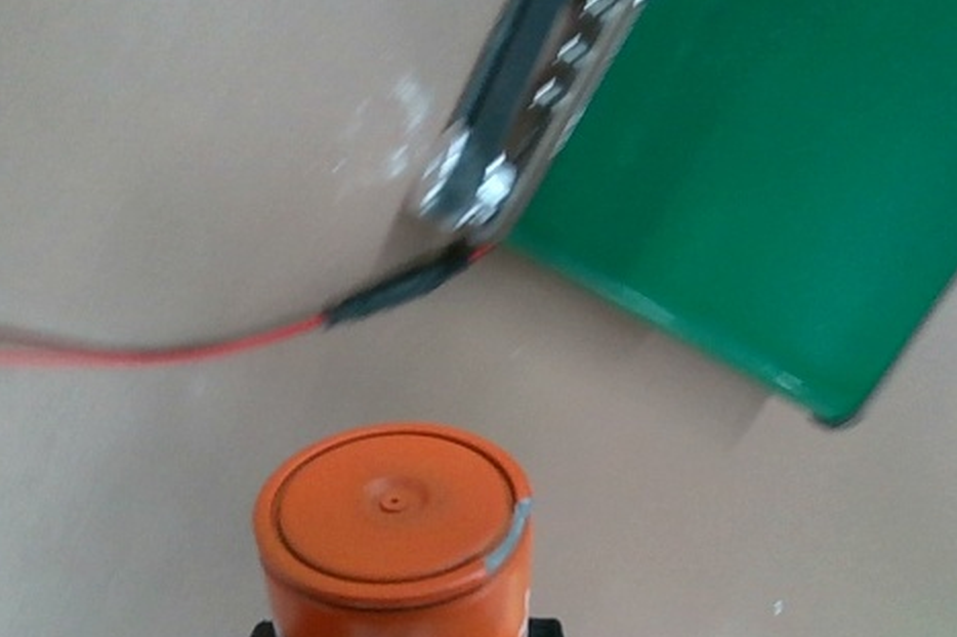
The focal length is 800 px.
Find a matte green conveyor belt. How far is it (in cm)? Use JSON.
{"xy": [859, 46], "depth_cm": 23.7}
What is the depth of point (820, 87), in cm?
23.9
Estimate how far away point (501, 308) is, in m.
0.318
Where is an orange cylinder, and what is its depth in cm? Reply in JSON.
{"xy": [392, 527], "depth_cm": 12.4}
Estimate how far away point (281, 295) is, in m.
0.297
